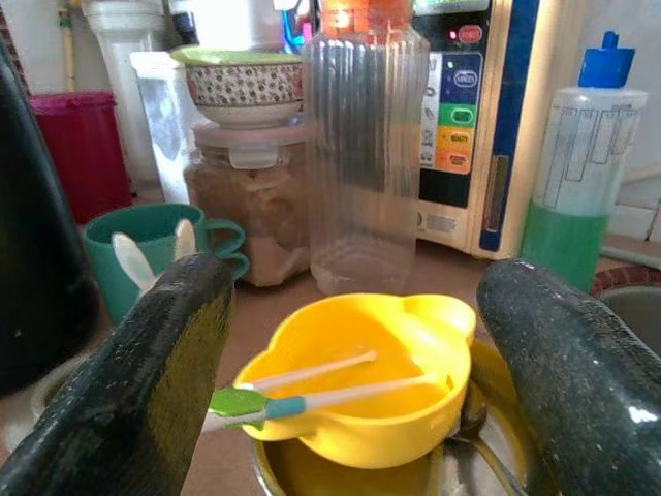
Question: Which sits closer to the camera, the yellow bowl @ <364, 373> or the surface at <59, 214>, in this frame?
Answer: the yellow bowl @ <364, 373>

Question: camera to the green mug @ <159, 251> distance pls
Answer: approximately 26.3 centimeters

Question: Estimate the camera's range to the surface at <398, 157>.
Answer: approximately 31.2 centimeters

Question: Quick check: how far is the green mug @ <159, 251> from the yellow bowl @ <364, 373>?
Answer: approximately 14.9 centimeters

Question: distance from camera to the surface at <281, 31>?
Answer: approximately 50.2 centimeters

